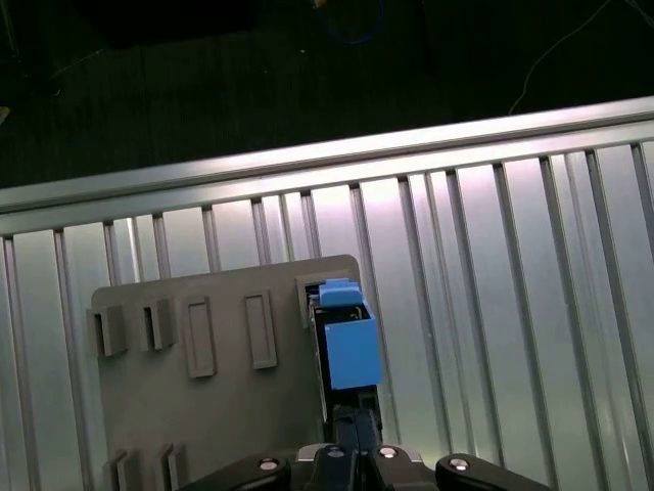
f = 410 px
[INFO] depth at the surface at x=487, y=55 (inches): 46.7
[INFO] lens-to-surface at x=579, y=234 distance (inches): 13.0
[INFO] Euclidean distance the surface at x=113, y=263 to the surface at x=487, y=55 (inches): 48.4
[INFO] measured distance the surface at x=360, y=298 to the surface at x=266, y=19 (inches): 48.5
